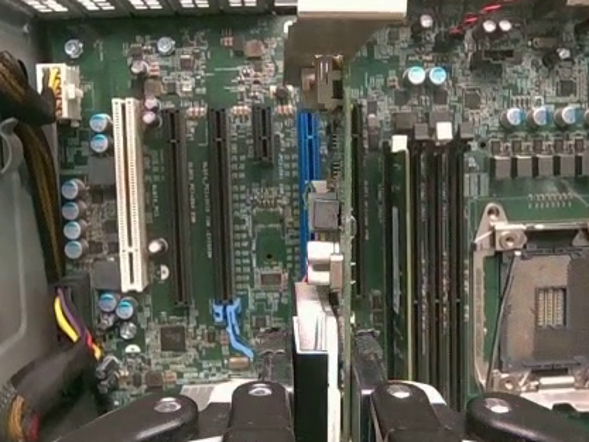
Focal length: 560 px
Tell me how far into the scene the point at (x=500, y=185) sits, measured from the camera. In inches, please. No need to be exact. 10 in from the camera.
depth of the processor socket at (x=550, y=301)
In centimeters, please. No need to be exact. Looks like 27 cm.
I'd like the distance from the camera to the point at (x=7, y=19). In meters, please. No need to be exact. I'd estimate 0.22 m.
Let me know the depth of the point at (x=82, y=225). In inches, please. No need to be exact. It's roughly 10 in from the lens.
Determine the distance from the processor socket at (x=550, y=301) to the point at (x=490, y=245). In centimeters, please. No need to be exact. Roughly 4 cm in a straight line.
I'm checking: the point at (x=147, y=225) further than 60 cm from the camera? no
